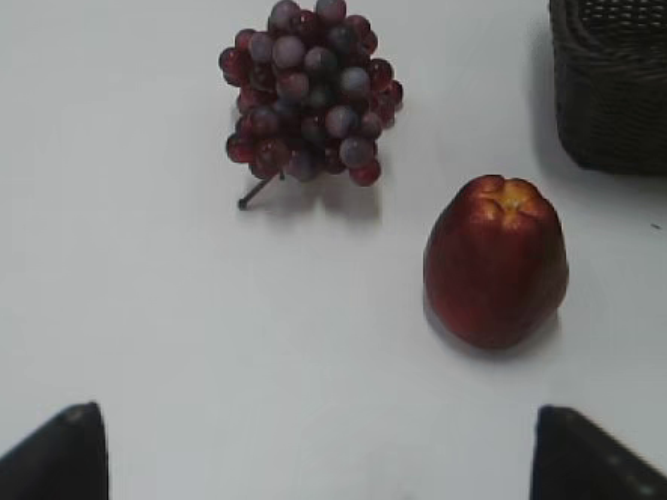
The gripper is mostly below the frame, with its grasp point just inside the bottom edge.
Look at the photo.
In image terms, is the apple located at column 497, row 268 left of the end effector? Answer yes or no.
No.
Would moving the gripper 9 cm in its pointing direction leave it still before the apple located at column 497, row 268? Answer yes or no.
Yes.
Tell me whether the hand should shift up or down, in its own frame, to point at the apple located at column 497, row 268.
Down.
